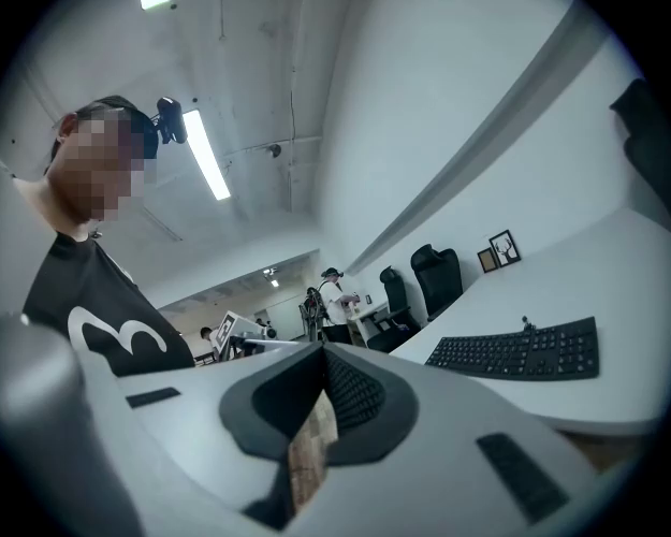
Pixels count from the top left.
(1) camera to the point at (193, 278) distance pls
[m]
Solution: About 2.26 m
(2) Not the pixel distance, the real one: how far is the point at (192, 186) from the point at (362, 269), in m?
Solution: About 2.70 m
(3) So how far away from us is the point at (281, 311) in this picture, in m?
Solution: About 4.07 m
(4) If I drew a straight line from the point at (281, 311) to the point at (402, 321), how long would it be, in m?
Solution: About 3.31 m
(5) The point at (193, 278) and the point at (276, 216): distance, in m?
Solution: About 1.87 m
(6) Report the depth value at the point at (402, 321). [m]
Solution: About 1.57 m
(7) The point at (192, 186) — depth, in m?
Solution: About 1.59 m
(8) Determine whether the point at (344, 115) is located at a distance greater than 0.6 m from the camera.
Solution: Yes
